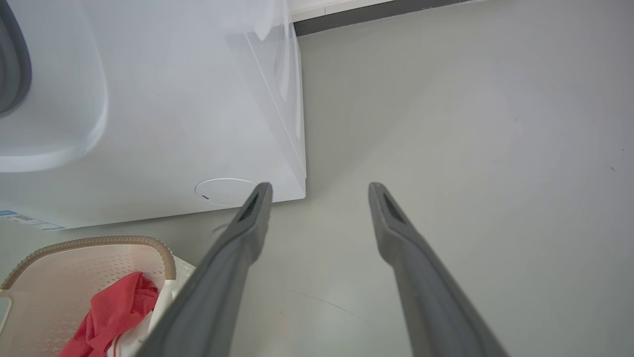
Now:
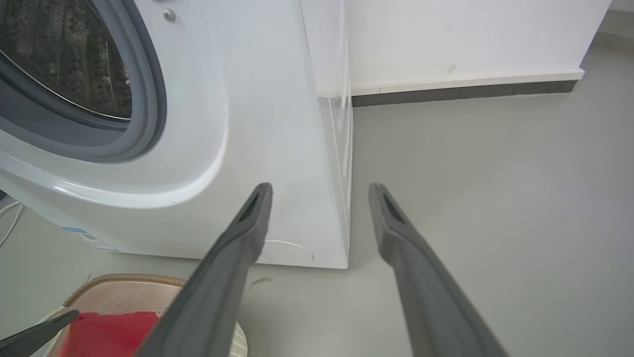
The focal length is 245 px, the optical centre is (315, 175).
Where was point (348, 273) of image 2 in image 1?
[308, 203]
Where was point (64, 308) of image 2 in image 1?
[4, 291]
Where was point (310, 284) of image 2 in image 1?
[271, 222]
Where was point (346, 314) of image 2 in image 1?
[310, 242]
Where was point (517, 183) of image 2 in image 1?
[469, 90]
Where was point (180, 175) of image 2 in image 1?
[77, 117]
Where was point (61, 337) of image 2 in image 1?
[8, 320]
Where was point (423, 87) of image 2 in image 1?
[370, 1]
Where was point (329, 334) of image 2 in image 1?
[295, 264]
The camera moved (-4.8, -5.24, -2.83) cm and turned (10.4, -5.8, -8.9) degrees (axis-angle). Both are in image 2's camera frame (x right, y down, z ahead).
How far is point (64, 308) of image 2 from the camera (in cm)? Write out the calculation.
In image 1: (4, 291)
Lens distortion: too large to triangulate
Depth: about 36.2 cm
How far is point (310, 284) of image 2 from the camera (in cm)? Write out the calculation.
In image 1: (271, 222)
Lens distortion: small
Without the rotation = (271, 222) rotated by (-10.4, 5.8, 8.9) degrees = (284, 263)
Parallax in x = 284 - 310 = -26 px
Pixels from centre = 284 - 315 = -31 px
Depth = (focal length * move right - pixels from centre * move ahead) / parallax = (245 * (-4.8) - (-31) * (-2.83)) / (-26) = (-1176 - 87.73) / (-26) = -1263.73 / (-26) = 48.6 cm
